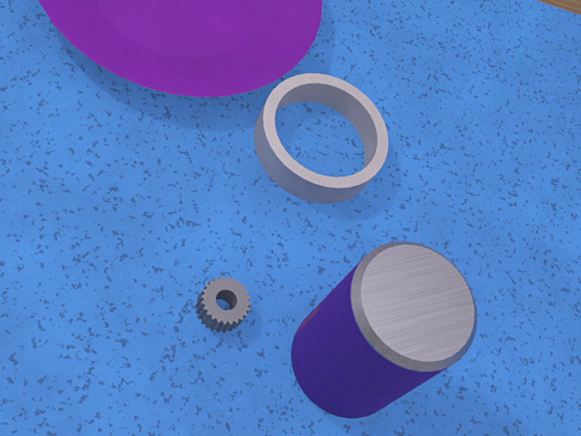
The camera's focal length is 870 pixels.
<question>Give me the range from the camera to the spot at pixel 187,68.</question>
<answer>Approx. 23.8 in</answer>
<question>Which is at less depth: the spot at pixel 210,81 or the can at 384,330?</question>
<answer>The can at 384,330</answer>
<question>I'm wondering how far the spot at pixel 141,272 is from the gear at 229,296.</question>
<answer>Approx. 2.2 in</answer>
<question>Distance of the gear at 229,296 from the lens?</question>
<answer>Approx. 21.2 in</answer>
